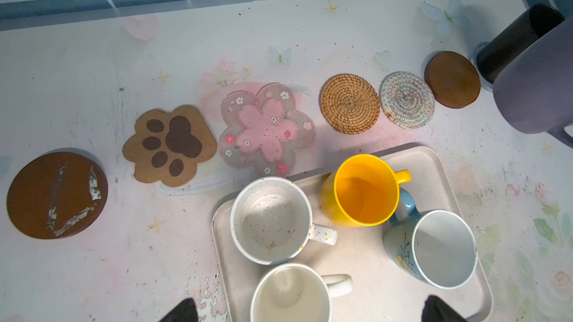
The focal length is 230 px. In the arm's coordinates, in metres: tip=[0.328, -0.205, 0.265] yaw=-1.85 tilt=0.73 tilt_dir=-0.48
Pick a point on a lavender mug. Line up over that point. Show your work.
Lavender mug: pixel (557, 71)
Where the gripper would land: (286, 255)
Error right in the image ≈ 0.225 m
Error up in the image ≈ 0.149 m
Image right, in the arm's axes = (cos(yaw), sin(yaw)) = (cos(-1.85), sin(-1.85)) = (-0.276, -0.961)
Image up, in the arm's axes = (-sin(yaw), cos(yaw)) = (0.961, -0.276)
Move = error right × image right + error up × image up = 0.225 × (-0.276, -0.961) + 0.149 × (0.961, -0.276) = (0.081, -0.257) m
New position = tip + move = (0.328, -0.205) + (0.081, -0.257) = (0.409, -0.462) m
Distance to move = √(0.081² + (-0.257)²) = 0.269 m
Lined up before the move (within 0.02 m)? 0.269 ≥ 0.02, so no
